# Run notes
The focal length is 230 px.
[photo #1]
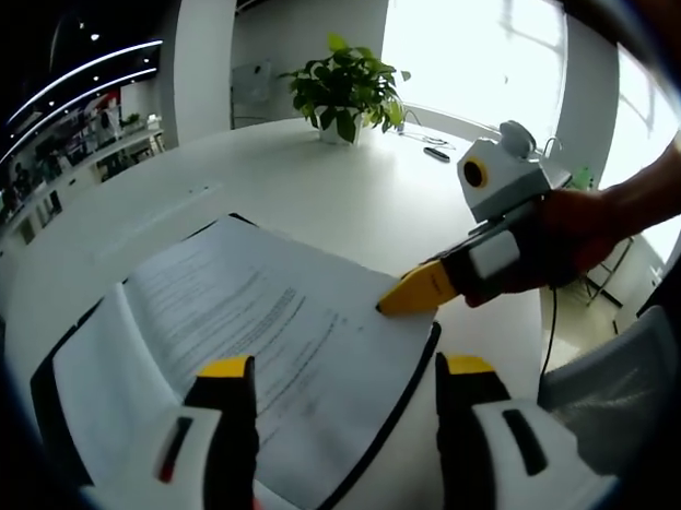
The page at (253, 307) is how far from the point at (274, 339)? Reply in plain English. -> The distance of the point at (274, 339) from the page at (253, 307) is about 3.8 centimetres.
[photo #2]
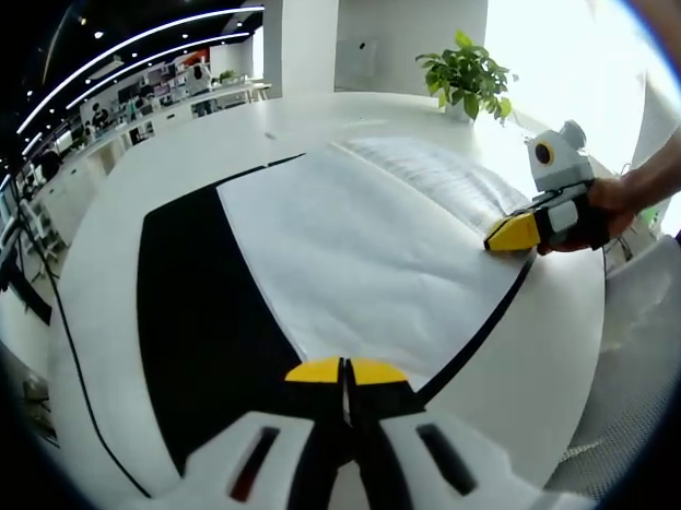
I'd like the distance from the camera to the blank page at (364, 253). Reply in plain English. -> The distance from the camera to the blank page at (364, 253) comes out to 17.7 centimetres.
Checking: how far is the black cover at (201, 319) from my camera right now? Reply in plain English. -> From where the picture was taken, the black cover at (201, 319) is about 13.6 centimetres away.
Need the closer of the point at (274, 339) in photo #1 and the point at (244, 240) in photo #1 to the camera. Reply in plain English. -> Between the point at (244, 240) in photo #1 and the point at (274, 339) in photo #1, the nearer to the camera turns out to be the point at (274, 339) in photo #1.
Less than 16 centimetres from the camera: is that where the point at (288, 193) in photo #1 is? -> no
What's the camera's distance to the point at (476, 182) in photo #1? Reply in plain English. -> The camera sees the point at (476, 182) in photo #1 at a depth of 16.4 centimetres.
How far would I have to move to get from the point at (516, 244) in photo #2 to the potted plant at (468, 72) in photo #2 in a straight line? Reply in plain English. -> The distance separating the point at (516, 244) in photo #2 and the potted plant at (468, 72) in photo #2 is roughly 77.2 centimetres.
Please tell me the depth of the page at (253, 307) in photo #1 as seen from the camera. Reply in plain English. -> The z-distance from the camera to the page at (253, 307) in photo #1 is 19.3 centimetres.
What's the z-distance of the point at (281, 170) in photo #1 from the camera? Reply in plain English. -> The distance from the camera to the point at (281, 170) in photo #1 is 46.6 centimetres.
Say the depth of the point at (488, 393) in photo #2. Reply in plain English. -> The z-distance from the camera to the point at (488, 393) in photo #2 is 10.3 centimetres.
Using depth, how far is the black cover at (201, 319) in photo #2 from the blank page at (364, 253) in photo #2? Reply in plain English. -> From the black cover at (201, 319) in photo #2 to the blank page at (364, 253) in photo #2 it is 13.1 centimetres.
